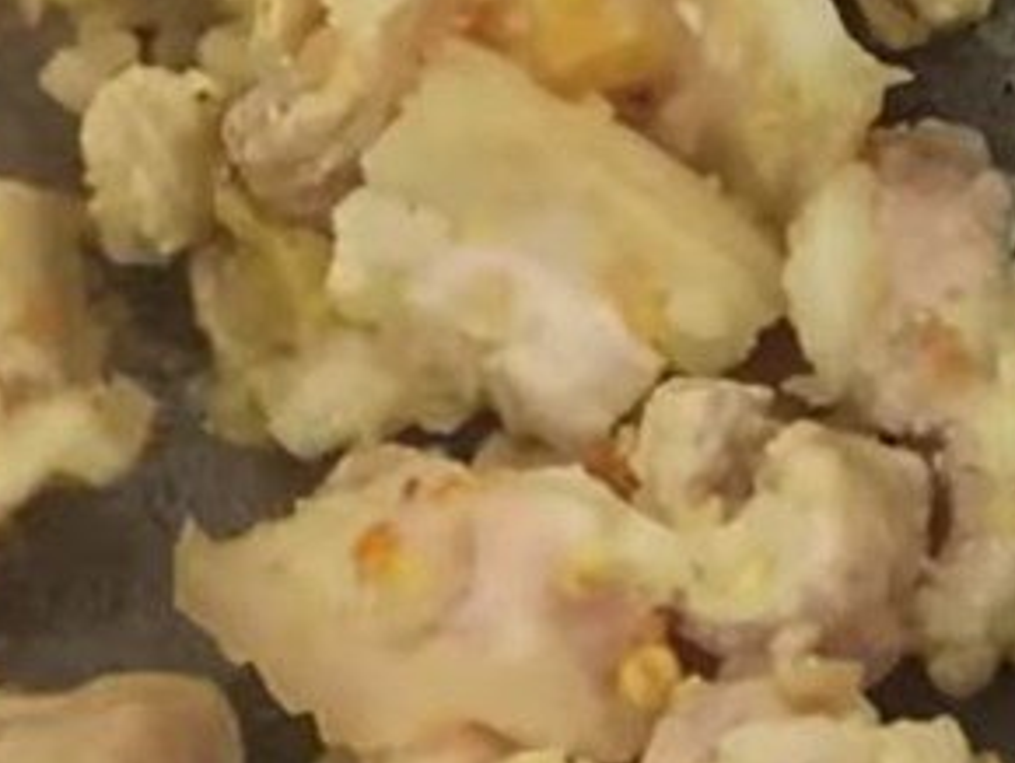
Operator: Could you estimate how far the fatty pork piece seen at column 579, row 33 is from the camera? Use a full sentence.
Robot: The photo places the fatty pork piece seen at column 579, row 33 at a depth of 63.3 cm.
